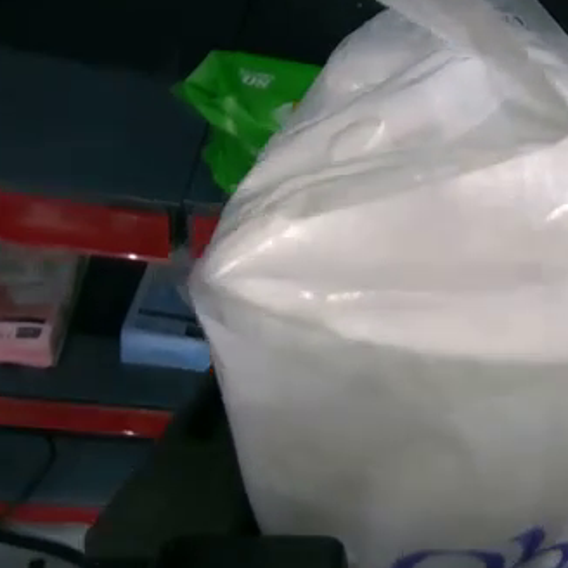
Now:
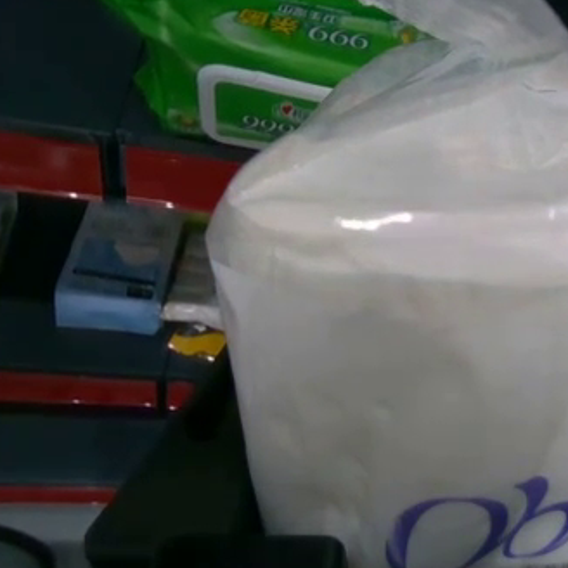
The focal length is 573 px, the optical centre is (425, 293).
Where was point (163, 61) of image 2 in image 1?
[228, 146]
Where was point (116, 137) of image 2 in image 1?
[184, 207]
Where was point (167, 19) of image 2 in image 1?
[232, 113]
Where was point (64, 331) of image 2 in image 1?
[127, 367]
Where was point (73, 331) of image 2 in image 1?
[135, 367]
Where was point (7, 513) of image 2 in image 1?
[69, 533]
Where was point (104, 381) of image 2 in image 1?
[162, 416]
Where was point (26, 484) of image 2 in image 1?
[87, 506]
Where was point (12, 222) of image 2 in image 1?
[86, 264]
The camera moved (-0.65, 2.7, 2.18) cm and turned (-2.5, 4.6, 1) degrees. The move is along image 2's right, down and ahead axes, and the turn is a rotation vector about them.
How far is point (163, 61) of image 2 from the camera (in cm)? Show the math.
Match in image 1: (228, 146)
Lens distortion: small
With the camera's turn undone = (228, 146) rotated by (2.5, -4.6, -1) degrees = (169, 118)
Parallax in y = 118 - 61 = 57 px
Pixels from centre = 118 - 293 = -175 px
Depth = (focal length * move down - pixels from centre * move ahead) / parallax = (573 * 2.7 - (-175) * 2.18) / 57 = (1547.1 - (-381.5)) / 57 = 1928.6 / 57 = 33.8 cm
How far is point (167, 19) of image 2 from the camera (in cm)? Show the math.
Match in image 1: (232, 113)
Lens distortion: small
With the camera's turn undone = (232, 113) rotated by (2.5, -4.6, -1) degrees = (172, 83)
Parallax in y = 83 - 19 = 64 px
Pixels from centre = 83 - 293 = -210 px
Depth = (focal length * move down - pixels from centre * move ahead) / parallax = (573 * 2.7 - (-210) * 2.18) / 64 = (1547.1 - (-457.8)) / 64 = 2004.9 / 64 = 31.3 cm
